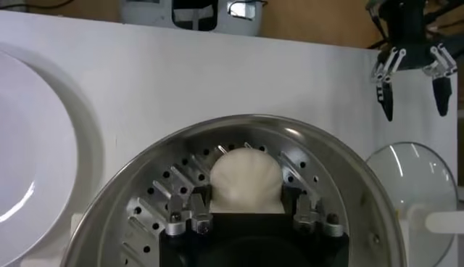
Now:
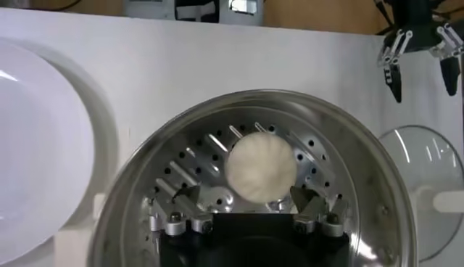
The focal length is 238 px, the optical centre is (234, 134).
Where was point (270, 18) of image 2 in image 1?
[267, 25]
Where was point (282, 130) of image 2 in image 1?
[273, 150]
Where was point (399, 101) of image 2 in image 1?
[390, 120]
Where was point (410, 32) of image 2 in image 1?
[404, 50]
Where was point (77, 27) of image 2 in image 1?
[64, 32]
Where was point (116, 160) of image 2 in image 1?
[101, 172]
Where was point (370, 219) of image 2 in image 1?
[360, 245]
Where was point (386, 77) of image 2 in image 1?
[378, 95]
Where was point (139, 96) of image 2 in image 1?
[127, 106]
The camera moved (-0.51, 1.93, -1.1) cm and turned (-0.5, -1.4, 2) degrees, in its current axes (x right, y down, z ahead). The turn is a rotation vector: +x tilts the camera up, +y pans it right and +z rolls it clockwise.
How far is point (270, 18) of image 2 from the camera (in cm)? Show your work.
Match in image 1: (267, 25)
Lens distortion: small
Corrected for the turn = (267, 25) rotated by (0.5, 1.4, -2) degrees = (269, 21)
Disparity in y = 21 - 18 = 3 px, too small to triangulate
Depth by eye ≈ 124.4 cm
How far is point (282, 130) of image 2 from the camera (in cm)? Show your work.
Match in image 1: (273, 150)
Lens distortion: small
Corrected for the turn = (273, 150) rotated by (0.5, 1.4, -2) degrees = (279, 147)
Disparity in y = 147 - 130 = 17 px
Pixels from centre = 147 - 134 = 13 px
Depth = (focal length * move down - pixels from centre * move ahead) / disparity = (238 * 1.93 - 13 * (-1.1)) / 17 = (459.34 - (-14.3)) / 17 = 473.64 / 17 = 27.9 cm
